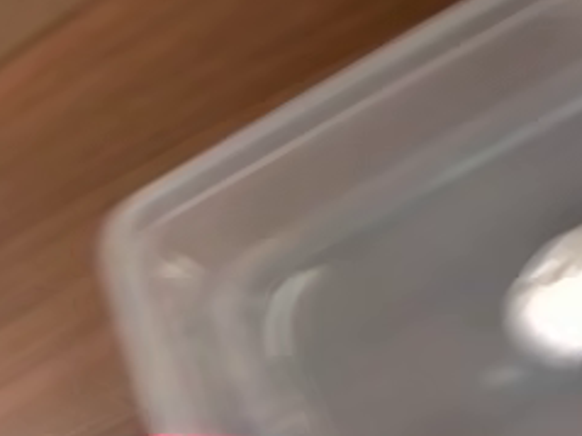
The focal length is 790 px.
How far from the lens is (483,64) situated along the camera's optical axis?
0.857 feet

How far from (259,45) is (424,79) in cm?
15.1

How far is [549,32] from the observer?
0.856ft

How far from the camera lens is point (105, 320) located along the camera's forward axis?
365 millimetres

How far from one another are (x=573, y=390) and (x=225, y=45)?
0.222 metres

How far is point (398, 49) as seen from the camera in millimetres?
249

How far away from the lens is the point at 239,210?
0.909ft

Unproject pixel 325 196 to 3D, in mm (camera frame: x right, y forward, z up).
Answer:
(12, 309, 8)

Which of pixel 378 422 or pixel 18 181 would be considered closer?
pixel 378 422

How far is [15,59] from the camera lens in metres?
0.426

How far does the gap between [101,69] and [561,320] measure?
0.253 metres

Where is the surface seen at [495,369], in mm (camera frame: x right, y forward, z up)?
(78, 311, -58)

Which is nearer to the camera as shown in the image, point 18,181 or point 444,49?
point 444,49

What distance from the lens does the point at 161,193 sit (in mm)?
254

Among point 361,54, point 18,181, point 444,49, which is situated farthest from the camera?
point 18,181

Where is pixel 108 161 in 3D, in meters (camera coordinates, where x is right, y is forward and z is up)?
(-0.092, 0.390, 0.028)

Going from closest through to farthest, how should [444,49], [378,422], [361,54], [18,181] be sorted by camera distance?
[444,49] < [378,422] < [361,54] < [18,181]

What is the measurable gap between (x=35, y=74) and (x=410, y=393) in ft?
0.846

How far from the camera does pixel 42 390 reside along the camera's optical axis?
0.364 metres

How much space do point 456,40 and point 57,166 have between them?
229mm

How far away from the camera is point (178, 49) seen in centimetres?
39.7

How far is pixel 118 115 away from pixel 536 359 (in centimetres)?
22.7
